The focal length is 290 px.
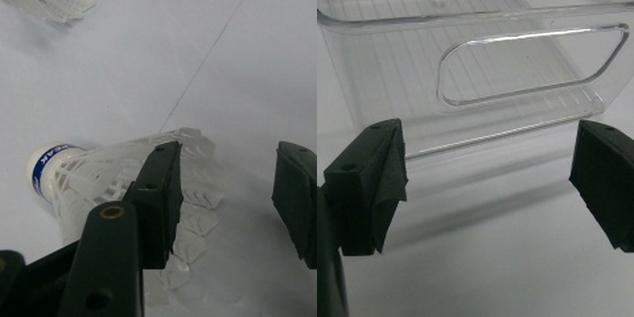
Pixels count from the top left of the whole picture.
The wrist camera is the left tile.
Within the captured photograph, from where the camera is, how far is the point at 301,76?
125mm

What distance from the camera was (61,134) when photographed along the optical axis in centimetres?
15.8

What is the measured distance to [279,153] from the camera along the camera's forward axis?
9.0 centimetres

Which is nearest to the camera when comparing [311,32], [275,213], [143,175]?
[143,175]

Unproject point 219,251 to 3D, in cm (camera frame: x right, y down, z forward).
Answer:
(2.5, 3.7, 11.2)

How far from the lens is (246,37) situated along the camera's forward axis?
0.141 meters

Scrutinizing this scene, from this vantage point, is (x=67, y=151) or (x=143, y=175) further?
(x=67, y=151)

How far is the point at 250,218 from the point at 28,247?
0.332ft

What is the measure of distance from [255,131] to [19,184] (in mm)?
119

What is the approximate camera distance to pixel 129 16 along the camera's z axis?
0.172 meters

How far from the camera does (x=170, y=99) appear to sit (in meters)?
0.143

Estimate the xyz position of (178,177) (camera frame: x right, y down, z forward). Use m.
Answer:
(0.007, 0.006, 0.092)

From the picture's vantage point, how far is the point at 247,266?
0.107 meters

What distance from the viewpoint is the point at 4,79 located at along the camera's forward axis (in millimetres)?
186

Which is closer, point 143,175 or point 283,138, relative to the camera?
point 143,175

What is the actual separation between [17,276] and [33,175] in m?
0.092

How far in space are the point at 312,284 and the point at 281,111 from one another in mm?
72
